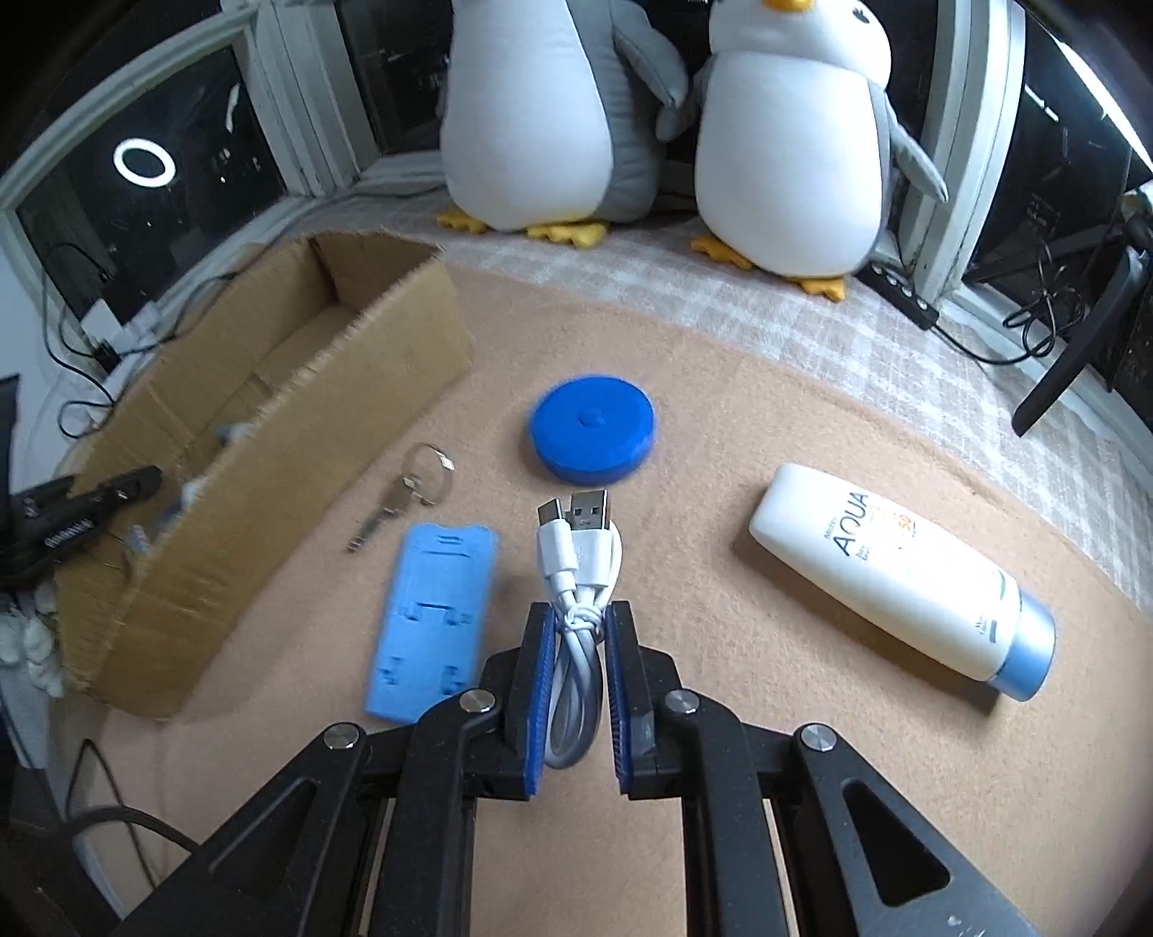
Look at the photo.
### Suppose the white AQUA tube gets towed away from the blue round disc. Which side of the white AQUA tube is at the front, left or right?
right

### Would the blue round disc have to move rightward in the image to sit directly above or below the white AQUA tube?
yes

